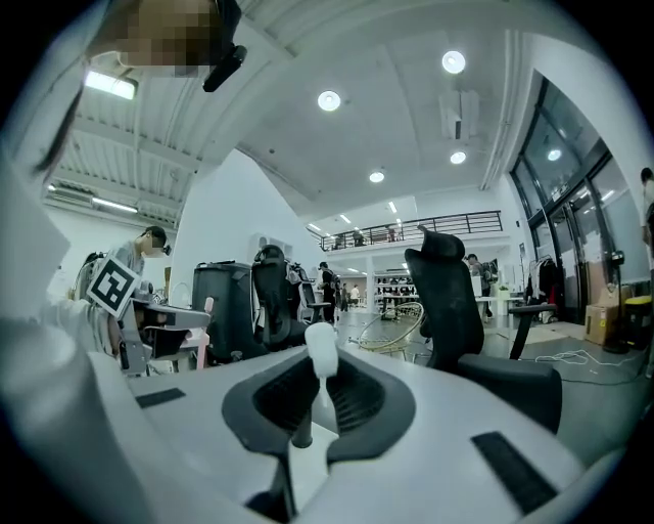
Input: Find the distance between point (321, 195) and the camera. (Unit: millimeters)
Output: 6440 mm
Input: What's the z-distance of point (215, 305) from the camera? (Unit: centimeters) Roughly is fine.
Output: 118 cm
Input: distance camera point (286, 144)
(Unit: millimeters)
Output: 4052 mm
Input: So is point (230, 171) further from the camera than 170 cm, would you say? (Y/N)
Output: Y
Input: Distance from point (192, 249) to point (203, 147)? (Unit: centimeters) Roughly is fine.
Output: 134 cm
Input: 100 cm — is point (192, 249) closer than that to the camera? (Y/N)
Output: N
